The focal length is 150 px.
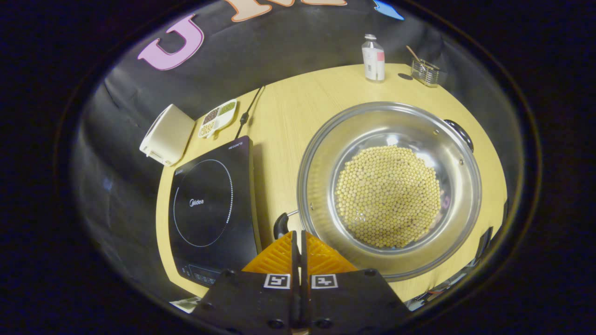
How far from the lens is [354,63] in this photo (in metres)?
0.39

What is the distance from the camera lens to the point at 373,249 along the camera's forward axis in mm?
173

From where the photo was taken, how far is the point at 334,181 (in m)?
0.23

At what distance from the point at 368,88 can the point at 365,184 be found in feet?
1.04

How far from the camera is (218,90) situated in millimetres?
417

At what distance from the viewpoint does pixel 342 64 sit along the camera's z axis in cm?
40.0

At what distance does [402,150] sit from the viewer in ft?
0.70

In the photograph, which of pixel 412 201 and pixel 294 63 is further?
pixel 294 63

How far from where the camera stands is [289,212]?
0.805 ft

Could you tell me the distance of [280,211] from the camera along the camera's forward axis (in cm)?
25.1

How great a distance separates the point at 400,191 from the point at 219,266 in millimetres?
333

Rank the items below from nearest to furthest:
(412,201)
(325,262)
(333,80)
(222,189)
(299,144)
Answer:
1. (325,262)
2. (412,201)
3. (222,189)
4. (299,144)
5. (333,80)

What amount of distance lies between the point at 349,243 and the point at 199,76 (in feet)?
2.16

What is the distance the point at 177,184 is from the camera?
11.14 inches

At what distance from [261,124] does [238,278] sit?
14.56 inches

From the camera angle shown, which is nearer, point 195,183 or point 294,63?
point 195,183

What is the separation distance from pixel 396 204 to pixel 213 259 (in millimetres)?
325

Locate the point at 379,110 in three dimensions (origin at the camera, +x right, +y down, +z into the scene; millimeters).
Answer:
(130, -111, 199)

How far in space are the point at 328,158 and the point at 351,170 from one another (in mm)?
46

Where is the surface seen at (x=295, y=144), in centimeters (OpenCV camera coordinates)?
(-0.7, -6.3, 30.2)

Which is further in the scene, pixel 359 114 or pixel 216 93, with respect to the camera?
pixel 216 93

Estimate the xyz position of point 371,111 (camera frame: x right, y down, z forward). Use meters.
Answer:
(0.116, -0.108, 0.201)

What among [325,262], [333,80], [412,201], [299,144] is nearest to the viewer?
[325,262]
